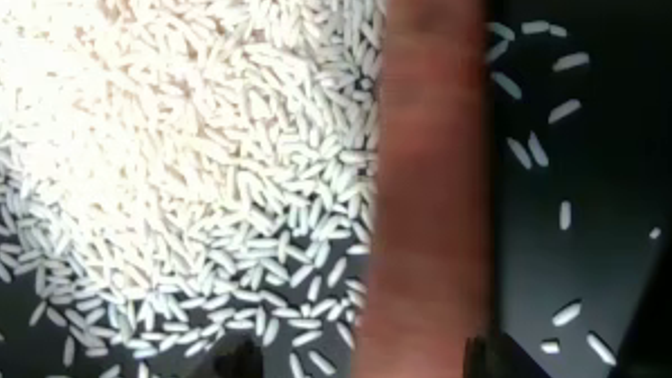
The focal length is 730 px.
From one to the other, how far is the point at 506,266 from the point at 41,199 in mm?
106

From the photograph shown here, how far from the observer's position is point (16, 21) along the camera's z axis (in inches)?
6.56

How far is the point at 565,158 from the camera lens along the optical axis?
0.140 meters

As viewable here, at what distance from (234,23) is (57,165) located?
5.4 cm

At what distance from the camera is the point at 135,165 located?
0.163 m

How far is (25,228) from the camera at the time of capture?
0.175 meters

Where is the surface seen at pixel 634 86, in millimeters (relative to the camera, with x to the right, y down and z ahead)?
(56, -19, 135)

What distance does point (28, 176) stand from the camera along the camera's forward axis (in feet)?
0.566

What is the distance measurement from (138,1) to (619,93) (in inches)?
4.00

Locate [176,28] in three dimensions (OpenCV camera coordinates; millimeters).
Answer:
(-34, -35, 156)

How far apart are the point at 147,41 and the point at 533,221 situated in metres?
0.090

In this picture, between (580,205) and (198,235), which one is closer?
(580,205)

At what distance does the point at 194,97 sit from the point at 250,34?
19 millimetres

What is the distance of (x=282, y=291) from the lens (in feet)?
0.523

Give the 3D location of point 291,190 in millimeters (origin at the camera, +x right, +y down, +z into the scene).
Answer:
(-9, 0, 155)

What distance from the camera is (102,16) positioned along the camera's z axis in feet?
0.525

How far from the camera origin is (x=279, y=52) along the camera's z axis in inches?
5.91

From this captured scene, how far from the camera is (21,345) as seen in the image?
0.592 feet

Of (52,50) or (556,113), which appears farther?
(52,50)

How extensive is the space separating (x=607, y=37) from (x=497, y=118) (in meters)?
0.026

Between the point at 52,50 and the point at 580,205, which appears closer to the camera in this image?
the point at 580,205
